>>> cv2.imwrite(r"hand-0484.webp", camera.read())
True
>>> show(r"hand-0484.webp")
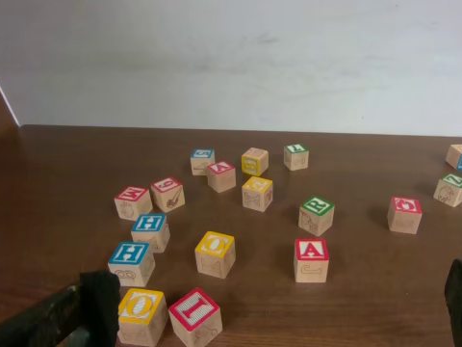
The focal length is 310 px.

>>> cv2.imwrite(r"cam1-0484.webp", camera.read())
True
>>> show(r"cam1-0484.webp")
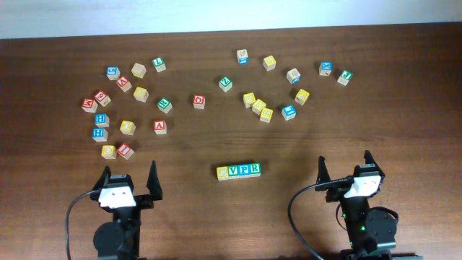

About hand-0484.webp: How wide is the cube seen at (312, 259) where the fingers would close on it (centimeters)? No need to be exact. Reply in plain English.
I'd estimate 3 cm.
